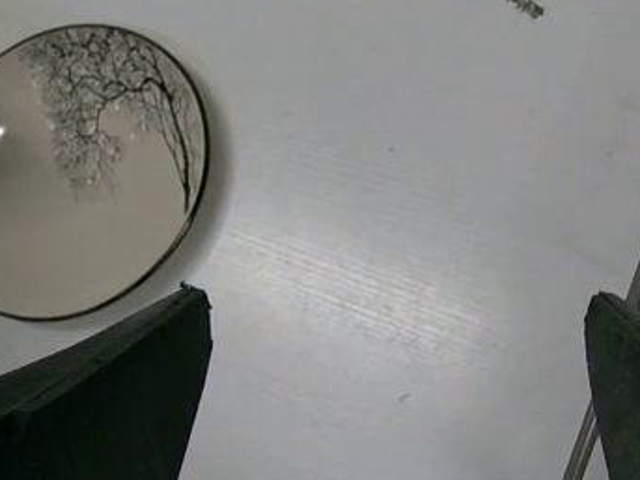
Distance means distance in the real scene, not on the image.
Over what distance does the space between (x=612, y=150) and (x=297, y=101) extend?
216 mm

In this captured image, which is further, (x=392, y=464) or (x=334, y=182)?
(x=334, y=182)

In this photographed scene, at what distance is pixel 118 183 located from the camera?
530 millimetres

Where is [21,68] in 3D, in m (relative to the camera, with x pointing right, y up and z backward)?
(-0.217, 0.127, -0.566)

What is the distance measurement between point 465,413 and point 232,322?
162mm

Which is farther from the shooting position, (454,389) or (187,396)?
(454,389)

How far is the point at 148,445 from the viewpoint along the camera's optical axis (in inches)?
4.88

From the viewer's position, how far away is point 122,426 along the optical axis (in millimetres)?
114

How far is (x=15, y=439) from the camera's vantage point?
0.086 metres

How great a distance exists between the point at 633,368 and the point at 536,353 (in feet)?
1.104

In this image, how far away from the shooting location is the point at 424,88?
1.607ft

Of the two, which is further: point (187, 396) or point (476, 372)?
point (476, 372)

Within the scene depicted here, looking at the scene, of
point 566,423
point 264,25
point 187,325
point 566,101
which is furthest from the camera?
point 264,25

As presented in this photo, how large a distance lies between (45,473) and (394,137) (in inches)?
16.35

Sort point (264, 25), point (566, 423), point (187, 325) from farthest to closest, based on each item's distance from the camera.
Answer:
point (264, 25)
point (566, 423)
point (187, 325)

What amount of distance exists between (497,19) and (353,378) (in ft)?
0.847

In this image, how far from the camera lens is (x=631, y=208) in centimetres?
43.4

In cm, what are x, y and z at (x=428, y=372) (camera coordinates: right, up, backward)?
(6.7, -8.1, -44.9)

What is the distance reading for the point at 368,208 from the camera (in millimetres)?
483

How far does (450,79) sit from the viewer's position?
486 millimetres

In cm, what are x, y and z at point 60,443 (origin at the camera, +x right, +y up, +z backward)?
(-3.2, -2.5, -9.6)

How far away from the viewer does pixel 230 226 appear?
0.507 m

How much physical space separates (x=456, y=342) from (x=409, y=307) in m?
0.037
